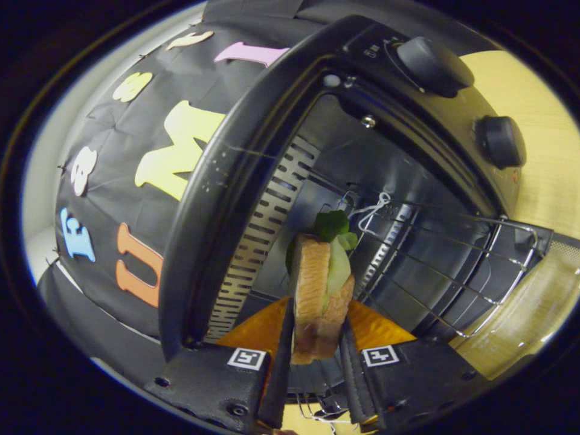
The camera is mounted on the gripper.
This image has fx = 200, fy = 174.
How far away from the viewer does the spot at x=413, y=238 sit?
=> 0.158 meters
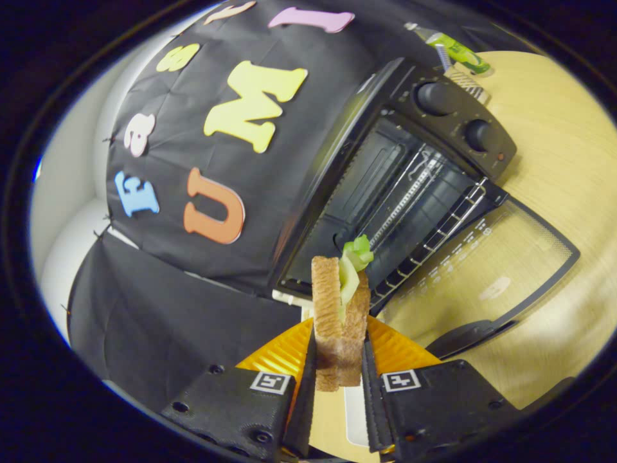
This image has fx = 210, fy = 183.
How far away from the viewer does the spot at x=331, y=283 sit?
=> 0.117 meters
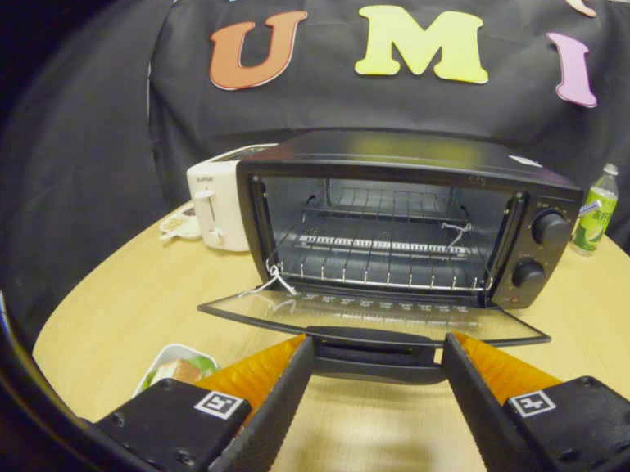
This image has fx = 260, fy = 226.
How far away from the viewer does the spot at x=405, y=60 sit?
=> 0.495 meters
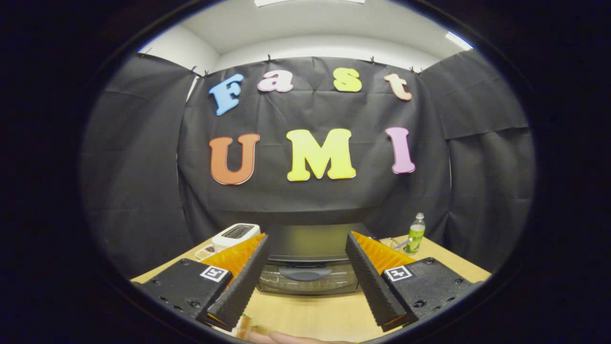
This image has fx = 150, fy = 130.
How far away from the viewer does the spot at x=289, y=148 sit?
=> 0.797 meters
